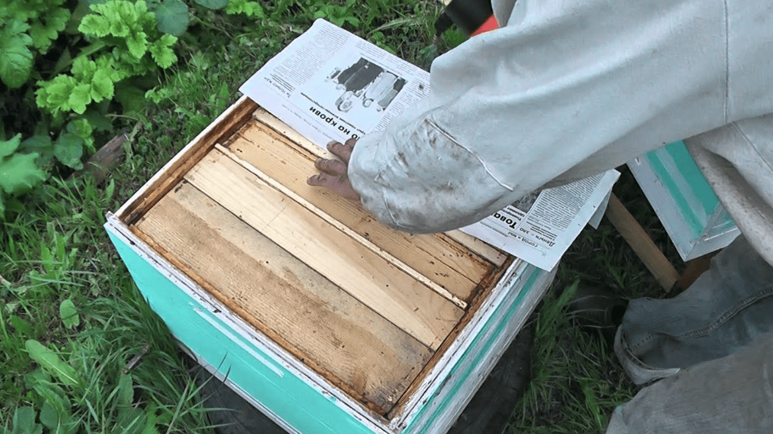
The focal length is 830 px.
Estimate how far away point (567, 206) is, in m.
1.29
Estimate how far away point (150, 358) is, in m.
1.46
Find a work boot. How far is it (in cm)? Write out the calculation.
Position in the image: (596, 308)
Endpoints: (567, 304), (625, 312)
Apparent size = √((625 − 567)² + (312 − 304)²) = 59 px
True size ≈ 11.4 cm
Distance from the camera = focal length × true size ÷ apparent size = 830 × 11.4 ÷ 59 = 160.4 cm
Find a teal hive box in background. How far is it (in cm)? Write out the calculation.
Position in the image: (683, 200)
Endpoints: (651, 152), (716, 248)
Apparent size = √((716 − 651)² + (248 − 152)²) = 116 px
True size ≈ 19.5 cm
Distance from the camera = focal length × true size ÷ apparent size = 830 × 19.5 ÷ 116 = 139.5 cm
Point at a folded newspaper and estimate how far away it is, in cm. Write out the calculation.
Position in the image: (375, 97)
Endpoints: (279, 53), (579, 233)
Apparent size = √((579 − 279)² + (233 − 53)²) = 350 px
True size ≈ 58.5 cm
Distance from the camera = focal length × true size ÷ apparent size = 830 × 58.5 ÷ 350 = 138.7 cm
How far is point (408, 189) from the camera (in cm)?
101.2
